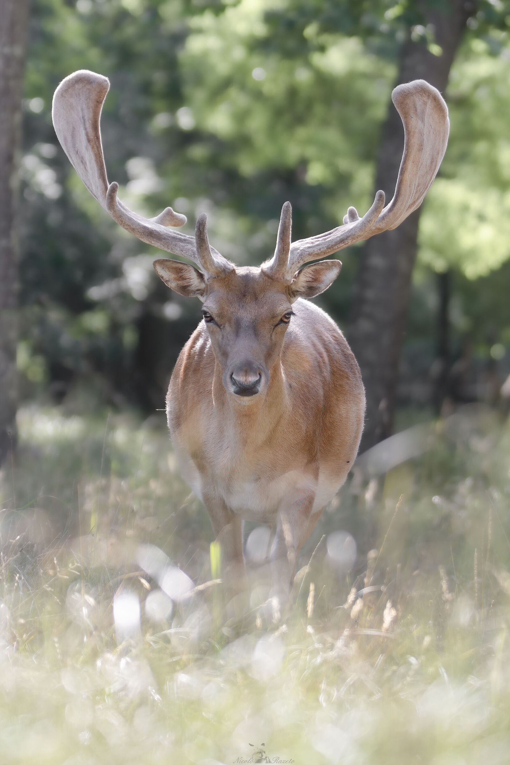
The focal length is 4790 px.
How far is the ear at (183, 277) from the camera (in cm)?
853.0
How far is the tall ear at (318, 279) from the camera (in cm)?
853.0
